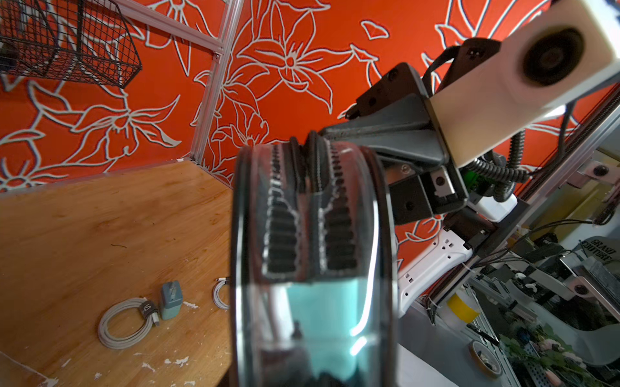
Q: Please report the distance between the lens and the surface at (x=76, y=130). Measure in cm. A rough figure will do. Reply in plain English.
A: That's 50 centimeters.
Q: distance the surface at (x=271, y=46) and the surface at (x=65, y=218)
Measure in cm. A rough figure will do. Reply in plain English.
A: Best guess: 67 centimeters.
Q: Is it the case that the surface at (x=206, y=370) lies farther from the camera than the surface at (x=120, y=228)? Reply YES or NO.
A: NO.
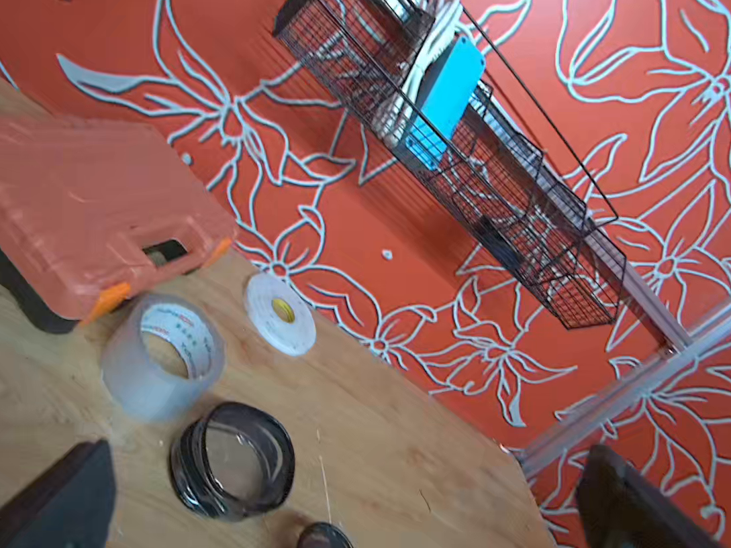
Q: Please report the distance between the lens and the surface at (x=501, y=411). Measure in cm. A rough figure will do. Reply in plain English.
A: That's 96 centimeters.
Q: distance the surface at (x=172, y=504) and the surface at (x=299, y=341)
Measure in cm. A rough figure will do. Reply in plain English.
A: Best guess: 27 centimeters.
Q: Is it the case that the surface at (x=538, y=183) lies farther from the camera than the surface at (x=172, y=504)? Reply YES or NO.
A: YES.
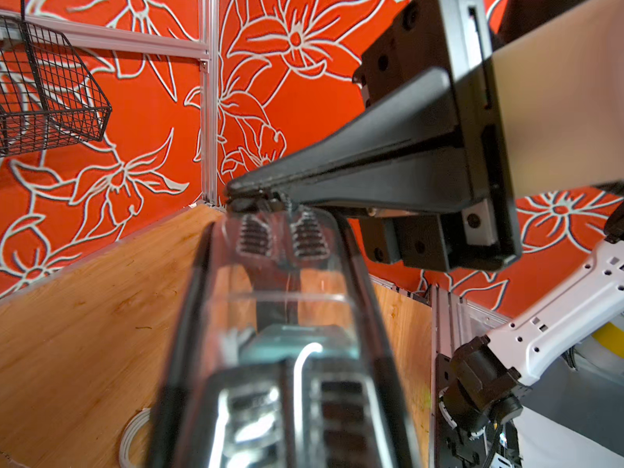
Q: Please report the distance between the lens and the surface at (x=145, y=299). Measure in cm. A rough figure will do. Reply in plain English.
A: That's 50 centimeters.
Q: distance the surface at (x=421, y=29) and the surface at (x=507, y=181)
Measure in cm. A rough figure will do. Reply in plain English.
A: Best guess: 6 centimeters.
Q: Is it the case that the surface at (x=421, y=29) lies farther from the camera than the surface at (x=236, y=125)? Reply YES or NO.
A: NO.
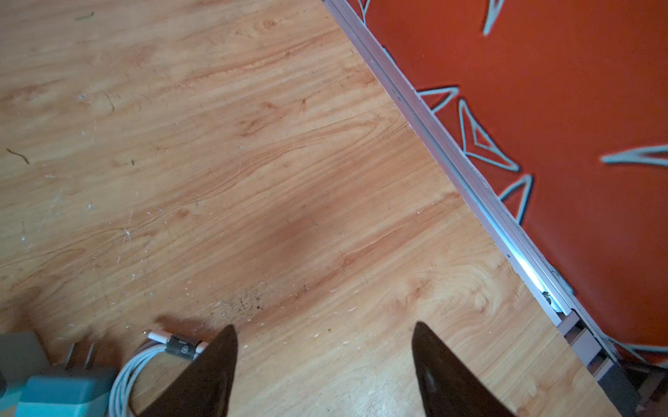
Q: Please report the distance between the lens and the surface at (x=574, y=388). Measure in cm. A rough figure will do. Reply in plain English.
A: That's 21 centimeters.
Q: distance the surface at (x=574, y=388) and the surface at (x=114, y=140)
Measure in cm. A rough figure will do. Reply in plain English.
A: Best guess: 49 centimeters.
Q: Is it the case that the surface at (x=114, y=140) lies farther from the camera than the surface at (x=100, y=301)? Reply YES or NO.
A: YES.
